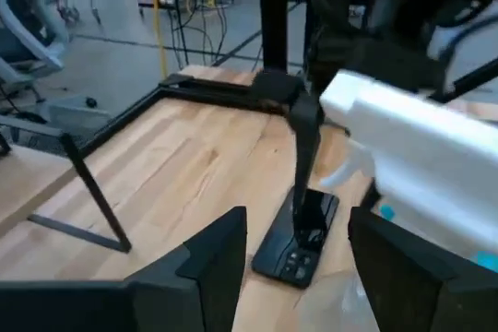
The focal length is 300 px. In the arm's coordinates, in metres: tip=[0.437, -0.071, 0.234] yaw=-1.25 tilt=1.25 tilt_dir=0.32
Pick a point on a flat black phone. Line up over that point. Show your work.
Flat black phone: at (299, 242)
Spot straight below the gripper: below the picture
Error right in the picture ≈ 0.023 m
Error up in the picture ≈ 0.170 m
Picture right, in the arm's axes = (cos(yaw), sin(yaw)) = (cos(-1.25), sin(-1.25)) = (0.315, -0.949)
Picture up, in the arm's axes = (-sin(yaw), cos(yaw)) = (0.949, 0.315)
Move = error right · picture right + error up · picture up = 0.023 · (0.315, -0.949) + 0.170 · (0.949, 0.315) = (0.169, 0.032) m
New position = tip + move = (0.437, -0.071) + (0.169, 0.032) = (0.606, -0.039) m
Distance to move = √(0.169² + 0.032²) = 0.172 m
Lined up before the move (within 0.02 m)? 0.172 ≥ 0.02, so no
